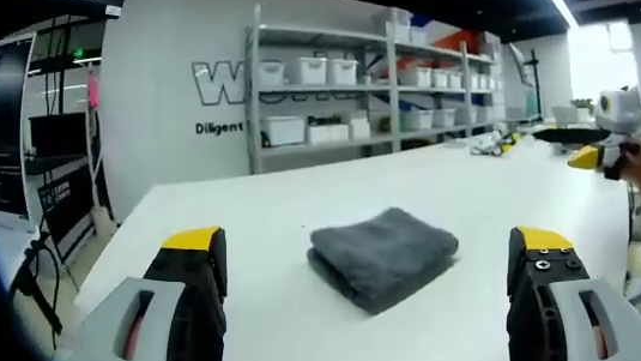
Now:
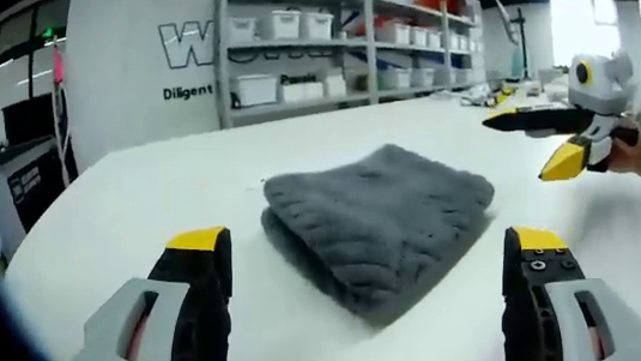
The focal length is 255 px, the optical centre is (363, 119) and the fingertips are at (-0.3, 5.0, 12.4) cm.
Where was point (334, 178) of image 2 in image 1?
[354, 230]
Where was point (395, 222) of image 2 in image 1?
[385, 260]
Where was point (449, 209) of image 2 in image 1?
[419, 254]
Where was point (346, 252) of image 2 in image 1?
[357, 274]
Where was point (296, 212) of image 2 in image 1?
[329, 250]
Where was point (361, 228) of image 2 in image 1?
[365, 262]
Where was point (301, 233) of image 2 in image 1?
[334, 262]
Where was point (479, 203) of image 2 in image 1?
[444, 250]
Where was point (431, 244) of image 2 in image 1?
[405, 273]
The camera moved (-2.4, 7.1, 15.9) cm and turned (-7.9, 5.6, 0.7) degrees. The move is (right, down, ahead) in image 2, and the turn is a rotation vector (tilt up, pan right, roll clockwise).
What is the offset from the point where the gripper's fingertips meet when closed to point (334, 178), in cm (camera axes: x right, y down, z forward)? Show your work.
In image 1: (354, 230)
Lens distortion: too large to triangulate
Depth by eye ≈ 26.5 cm
Right of the camera = (x − centre x) × depth ÷ focal length = (334 − 363) × 26.5 ÷ 255 = -3.0 cm
Down from the camera = (y − centre y) × depth ÷ focal length = (178 − 119) × 26.5 ÷ 255 = 6.1 cm
From the fingertips = (right, down, depth) − fingertips = (-3.0, 6.1, 26.5) − (-0.3, 5.0, 12.4) = (-2.7, 1.1, 14.1) cm
Between the fingers? no
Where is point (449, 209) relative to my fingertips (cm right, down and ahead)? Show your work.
In image 1: (419, 254)
Lens distortion: too large to triangulate
Depth by eye ≈ 21.9 cm
Right of the camera ≈ 8.1 cm
Down from the camera ≈ 8.4 cm
From the fingertips = (right, down, depth) − fingertips = (8.1, 8.4, 21.9) − (-0.3, 5.0, 12.4) = (8.4, 3.4, 9.5) cm
Between the fingers? no
